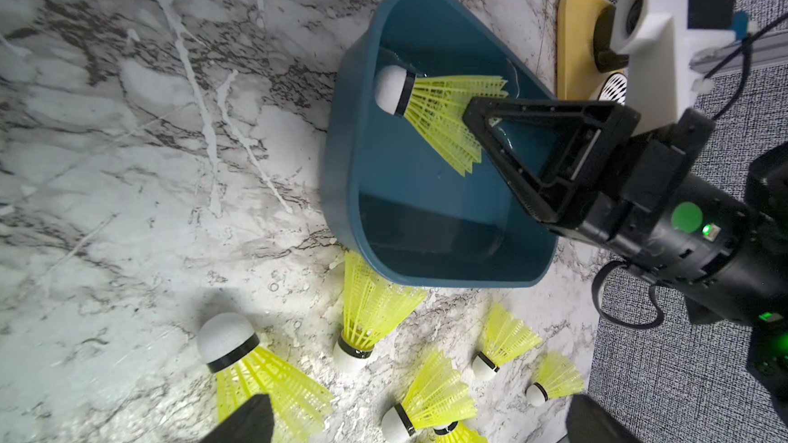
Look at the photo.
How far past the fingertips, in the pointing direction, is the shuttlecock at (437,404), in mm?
106
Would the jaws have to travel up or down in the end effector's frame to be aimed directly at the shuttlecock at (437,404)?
down
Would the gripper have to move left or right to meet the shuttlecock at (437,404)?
right
